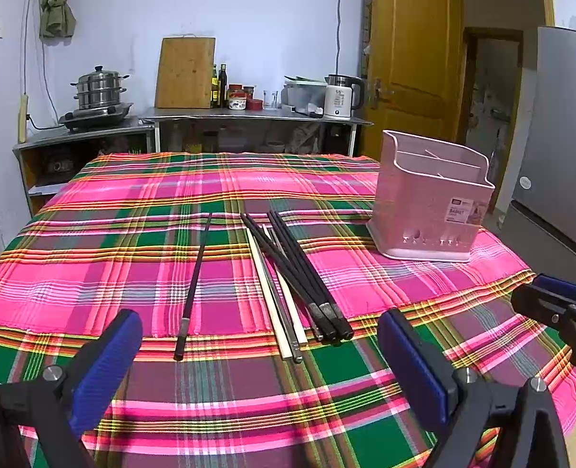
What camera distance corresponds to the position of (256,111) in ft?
4.834

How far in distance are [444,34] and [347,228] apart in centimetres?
194.4

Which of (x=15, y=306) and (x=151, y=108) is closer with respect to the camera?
(x=15, y=306)

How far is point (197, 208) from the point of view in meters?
0.398

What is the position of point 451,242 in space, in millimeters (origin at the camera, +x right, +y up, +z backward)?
(215, -12, -342)

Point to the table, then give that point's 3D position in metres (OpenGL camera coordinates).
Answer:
[214,401], at (-0.046, -0.111, -0.167)

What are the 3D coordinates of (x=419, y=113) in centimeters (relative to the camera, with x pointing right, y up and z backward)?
(87.2, 76.8, -166.3)

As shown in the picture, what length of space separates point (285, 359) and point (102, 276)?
199 millimetres

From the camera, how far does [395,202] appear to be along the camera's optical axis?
325 mm

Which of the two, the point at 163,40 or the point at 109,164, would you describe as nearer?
the point at 109,164

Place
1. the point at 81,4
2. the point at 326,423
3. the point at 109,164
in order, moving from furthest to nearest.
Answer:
the point at 81,4 > the point at 109,164 > the point at 326,423

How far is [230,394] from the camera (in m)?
0.174

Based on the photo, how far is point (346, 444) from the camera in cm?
14.8

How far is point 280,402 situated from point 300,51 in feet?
6.153

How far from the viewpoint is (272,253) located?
0.317 m

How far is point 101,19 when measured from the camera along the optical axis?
3.538 ft

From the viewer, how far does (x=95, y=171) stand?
1.719ft

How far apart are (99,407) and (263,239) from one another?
289 mm
